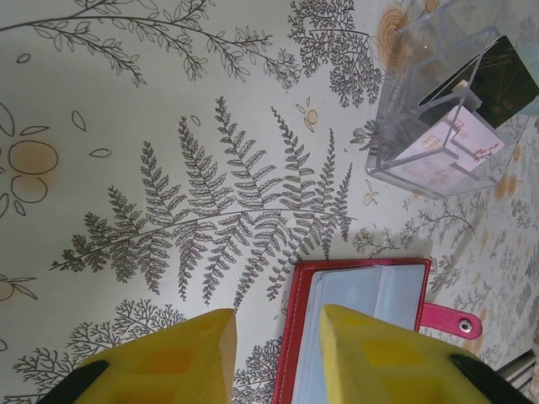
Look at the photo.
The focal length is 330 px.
<question>What is the forward (approach-axis) distance from the jaw tips to the red card holder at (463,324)?
A: 13.2 cm B: 6.2 cm</question>
<answer>A</answer>
<question>Is the tool tip left of the red card holder?
A: No B: Yes</question>
<answer>B</answer>
<question>In the wrist-mounted camera's picture, how far above or below the tool's aim does the red card holder appear?
A: up 13.9 cm B: down 13.9 cm</question>
<answer>B</answer>
